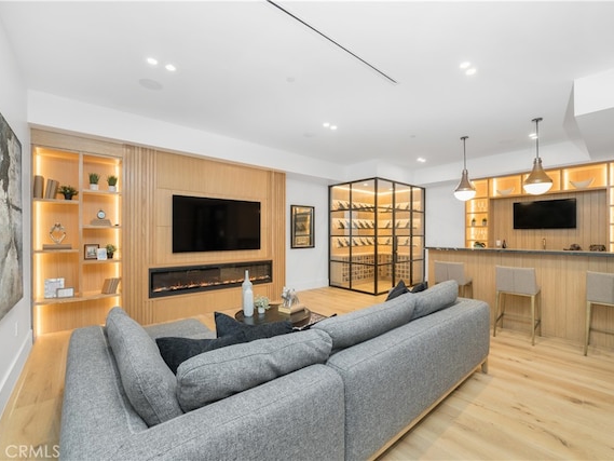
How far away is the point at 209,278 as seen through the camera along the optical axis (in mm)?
4791

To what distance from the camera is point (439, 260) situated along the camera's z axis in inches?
178

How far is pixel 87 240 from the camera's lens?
388cm

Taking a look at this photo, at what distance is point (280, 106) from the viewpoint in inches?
142

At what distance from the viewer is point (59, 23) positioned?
2197mm

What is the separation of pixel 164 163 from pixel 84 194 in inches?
42.0

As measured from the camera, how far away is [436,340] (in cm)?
196

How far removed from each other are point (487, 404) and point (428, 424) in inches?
22.7

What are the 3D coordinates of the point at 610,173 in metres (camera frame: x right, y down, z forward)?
(4.79, -0.90, 4.82)

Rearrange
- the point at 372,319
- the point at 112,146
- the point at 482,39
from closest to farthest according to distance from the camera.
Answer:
the point at 372,319, the point at 482,39, the point at 112,146

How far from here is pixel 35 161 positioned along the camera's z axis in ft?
11.7

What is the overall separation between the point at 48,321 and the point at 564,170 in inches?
319

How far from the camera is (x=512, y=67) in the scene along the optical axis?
2.76 metres

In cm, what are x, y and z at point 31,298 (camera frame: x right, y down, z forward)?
(-311, 77, 335)

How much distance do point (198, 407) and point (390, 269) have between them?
18.7 feet

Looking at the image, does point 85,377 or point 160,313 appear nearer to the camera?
point 85,377

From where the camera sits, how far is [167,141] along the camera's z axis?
13.4 ft

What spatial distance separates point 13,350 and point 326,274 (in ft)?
17.5

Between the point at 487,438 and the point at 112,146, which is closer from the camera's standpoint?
the point at 487,438

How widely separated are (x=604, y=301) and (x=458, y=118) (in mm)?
2566

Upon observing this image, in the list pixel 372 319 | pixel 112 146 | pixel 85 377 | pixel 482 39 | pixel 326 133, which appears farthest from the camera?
pixel 326 133

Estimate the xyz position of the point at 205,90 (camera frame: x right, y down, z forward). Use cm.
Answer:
(-108, -149, 318)

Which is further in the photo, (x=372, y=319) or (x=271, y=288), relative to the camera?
(x=271, y=288)
